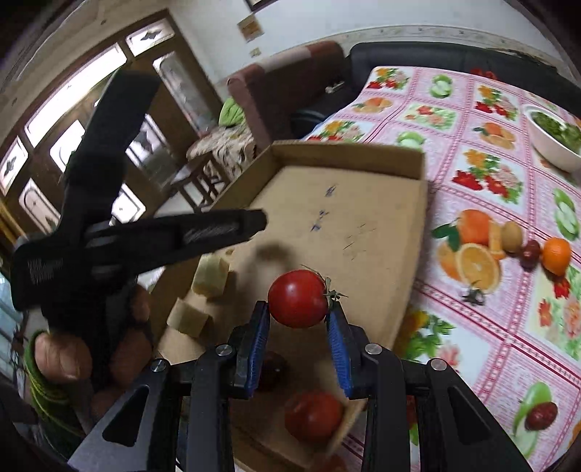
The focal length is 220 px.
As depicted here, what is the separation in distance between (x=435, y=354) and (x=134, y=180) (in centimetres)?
312.4

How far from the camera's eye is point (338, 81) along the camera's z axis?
125.6 cm

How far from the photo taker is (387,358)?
69 millimetres

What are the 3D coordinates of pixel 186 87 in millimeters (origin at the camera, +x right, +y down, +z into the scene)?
(-1463, -2171, 2125)

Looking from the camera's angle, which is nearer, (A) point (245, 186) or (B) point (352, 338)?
(B) point (352, 338)

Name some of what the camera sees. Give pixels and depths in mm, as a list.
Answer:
- red tomato (298, 298): 109 mm
- dark round fruit (271, 369): 128 mm

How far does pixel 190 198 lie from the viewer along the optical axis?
1.658 meters

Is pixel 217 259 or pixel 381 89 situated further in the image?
pixel 381 89

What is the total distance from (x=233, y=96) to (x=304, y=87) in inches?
18.44

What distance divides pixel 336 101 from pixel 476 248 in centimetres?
135.5

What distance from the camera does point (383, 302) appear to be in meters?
0.152

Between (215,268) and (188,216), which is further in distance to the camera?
(215,268)

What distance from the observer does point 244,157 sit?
1.524 m

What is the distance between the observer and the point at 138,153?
81.92 inches

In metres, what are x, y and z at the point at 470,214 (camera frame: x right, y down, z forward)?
(0.170, -0.035, 0.168)

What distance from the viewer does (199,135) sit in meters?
2.613

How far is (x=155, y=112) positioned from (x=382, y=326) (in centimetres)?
314.6

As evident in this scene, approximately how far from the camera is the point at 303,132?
1.259 meters
